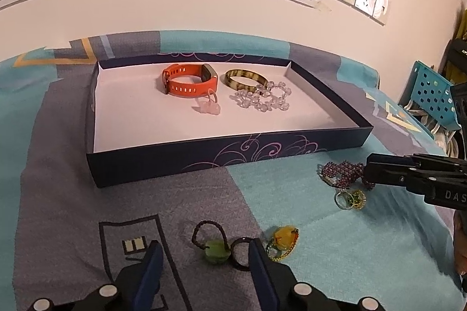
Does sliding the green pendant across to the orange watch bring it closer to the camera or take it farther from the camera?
Farther

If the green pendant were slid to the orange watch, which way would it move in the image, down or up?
Up

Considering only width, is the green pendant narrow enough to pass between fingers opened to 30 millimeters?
Yes

